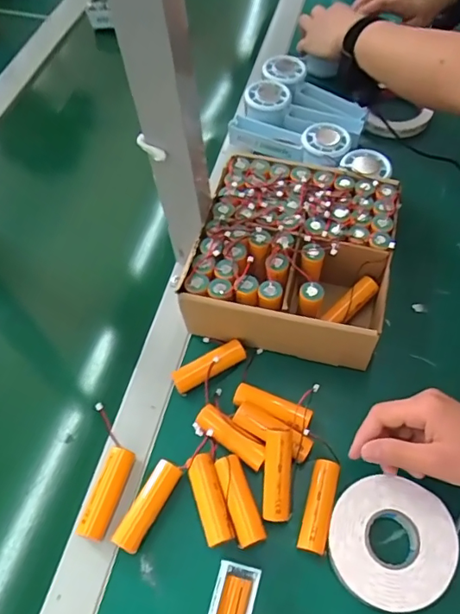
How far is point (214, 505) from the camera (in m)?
0.394
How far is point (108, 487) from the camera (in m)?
0.400
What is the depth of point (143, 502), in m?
0.390
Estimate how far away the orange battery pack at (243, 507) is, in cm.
40.5
